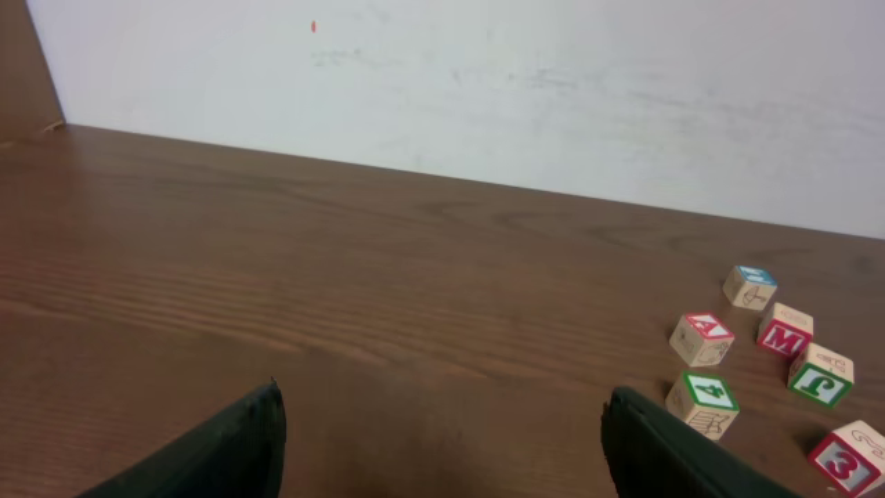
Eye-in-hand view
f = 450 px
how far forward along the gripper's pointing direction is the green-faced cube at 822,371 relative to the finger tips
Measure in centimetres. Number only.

18.6

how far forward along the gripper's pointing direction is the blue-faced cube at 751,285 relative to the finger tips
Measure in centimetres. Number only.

29.2

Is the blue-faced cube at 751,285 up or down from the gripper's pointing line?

down

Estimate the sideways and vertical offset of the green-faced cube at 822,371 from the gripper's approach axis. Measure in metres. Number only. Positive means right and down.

[+0.279, +0.153]

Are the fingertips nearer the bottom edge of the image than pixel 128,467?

no

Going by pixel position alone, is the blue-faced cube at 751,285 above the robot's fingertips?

yes

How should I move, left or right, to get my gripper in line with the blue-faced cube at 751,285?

right

